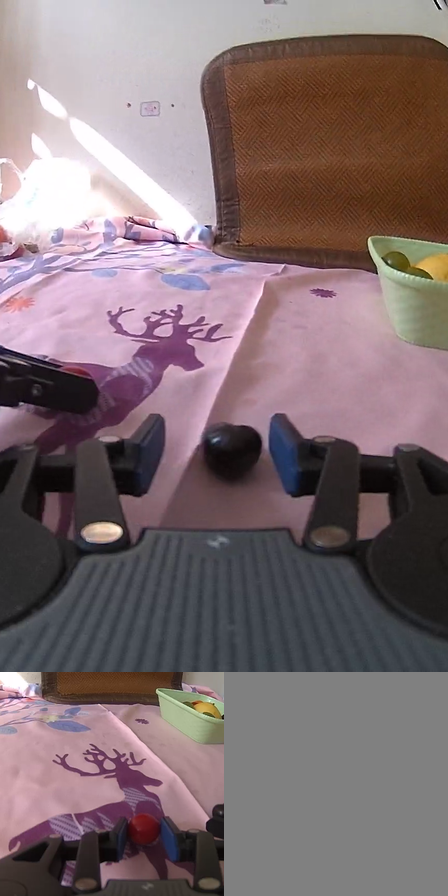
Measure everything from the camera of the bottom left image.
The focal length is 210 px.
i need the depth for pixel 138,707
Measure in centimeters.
Approximately 42.1 centimeters
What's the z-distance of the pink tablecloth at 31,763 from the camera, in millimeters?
Approximately 224 millimeters
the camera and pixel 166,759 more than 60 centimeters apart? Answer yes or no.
No
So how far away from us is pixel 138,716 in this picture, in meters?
Approximately 0.381 meters
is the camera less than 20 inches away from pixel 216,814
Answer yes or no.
Yes
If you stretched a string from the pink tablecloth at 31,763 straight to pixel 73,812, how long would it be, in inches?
Approximately 3.5 inches
